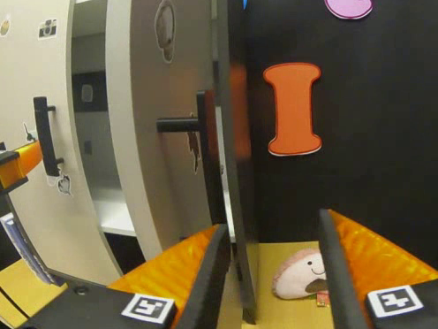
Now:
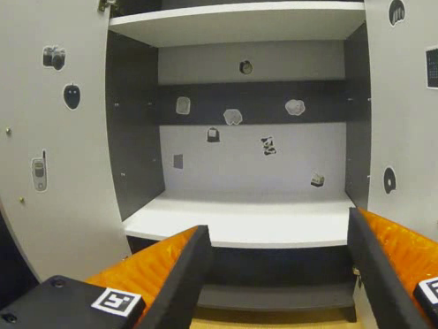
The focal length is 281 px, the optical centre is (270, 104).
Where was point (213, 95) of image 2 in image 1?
hidden
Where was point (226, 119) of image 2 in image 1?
hidden
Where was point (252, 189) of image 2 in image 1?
hidden
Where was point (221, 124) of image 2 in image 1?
hidden
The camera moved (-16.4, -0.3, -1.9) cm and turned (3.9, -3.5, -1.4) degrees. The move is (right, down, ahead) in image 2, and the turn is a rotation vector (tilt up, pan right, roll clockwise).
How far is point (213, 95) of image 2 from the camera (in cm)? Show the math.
In image 1: hidden, so can't triangulate
Estimated depth ≈ 52.3 cm
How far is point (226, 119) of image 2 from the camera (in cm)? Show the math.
In image 1: hidden, so can't triangulate
Estimated depth ≈ 52.7 cm
